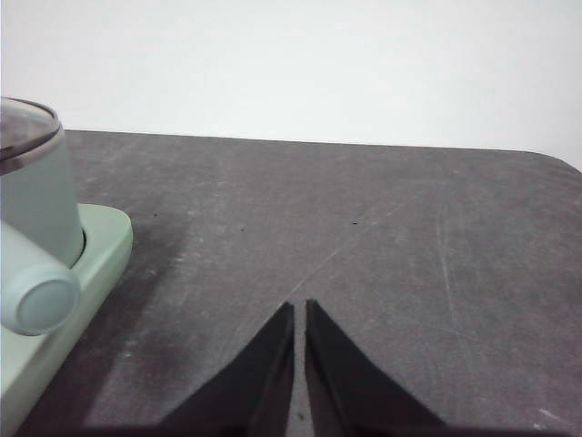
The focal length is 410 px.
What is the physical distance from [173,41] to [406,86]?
0.38 metres

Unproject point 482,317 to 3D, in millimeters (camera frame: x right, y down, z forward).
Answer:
(150, 81, 336)

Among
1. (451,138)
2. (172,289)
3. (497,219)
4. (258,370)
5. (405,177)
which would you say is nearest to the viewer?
(258,370)

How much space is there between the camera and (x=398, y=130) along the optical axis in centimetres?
70.2

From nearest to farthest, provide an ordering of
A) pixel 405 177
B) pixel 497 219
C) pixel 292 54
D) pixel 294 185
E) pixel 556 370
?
pixel 556 370, pixel 497 219, pixel 294 185, pixel 405 177, pixel 292 54

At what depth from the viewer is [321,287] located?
359mm

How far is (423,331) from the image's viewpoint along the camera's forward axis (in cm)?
31.8

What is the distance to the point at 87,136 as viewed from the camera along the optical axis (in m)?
0.69

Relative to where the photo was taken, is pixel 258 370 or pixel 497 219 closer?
pixel 258 370

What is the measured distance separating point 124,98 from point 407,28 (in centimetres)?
47.3

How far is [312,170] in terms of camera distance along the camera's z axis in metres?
0.60

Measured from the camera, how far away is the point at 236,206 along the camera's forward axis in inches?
19.25

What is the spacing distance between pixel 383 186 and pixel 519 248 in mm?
190

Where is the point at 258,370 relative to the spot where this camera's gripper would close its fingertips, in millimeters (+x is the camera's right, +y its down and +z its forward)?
(-9, 1, -40)

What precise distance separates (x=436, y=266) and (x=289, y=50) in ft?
1.40

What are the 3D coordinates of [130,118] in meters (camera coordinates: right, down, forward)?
(-0.289, -0.170, 0.709)

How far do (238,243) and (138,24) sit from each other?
17.18 inches

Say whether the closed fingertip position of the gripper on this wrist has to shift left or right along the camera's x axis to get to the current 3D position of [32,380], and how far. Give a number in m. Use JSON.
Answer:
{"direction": "left", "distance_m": 0.138}

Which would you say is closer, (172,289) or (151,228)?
(172,289)

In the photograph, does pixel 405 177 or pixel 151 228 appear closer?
pixel 151 228

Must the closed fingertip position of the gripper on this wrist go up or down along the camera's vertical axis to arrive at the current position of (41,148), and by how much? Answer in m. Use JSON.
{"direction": "up", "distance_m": 0.069}

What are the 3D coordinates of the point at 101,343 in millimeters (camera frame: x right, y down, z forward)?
(-139, 90, 292)

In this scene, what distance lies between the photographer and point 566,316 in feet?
1.12

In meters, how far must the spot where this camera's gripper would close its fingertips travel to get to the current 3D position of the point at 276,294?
0.23

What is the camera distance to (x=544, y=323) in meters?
0.33

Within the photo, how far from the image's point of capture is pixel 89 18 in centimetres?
63.7

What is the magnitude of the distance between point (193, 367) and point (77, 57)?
23.63 inches
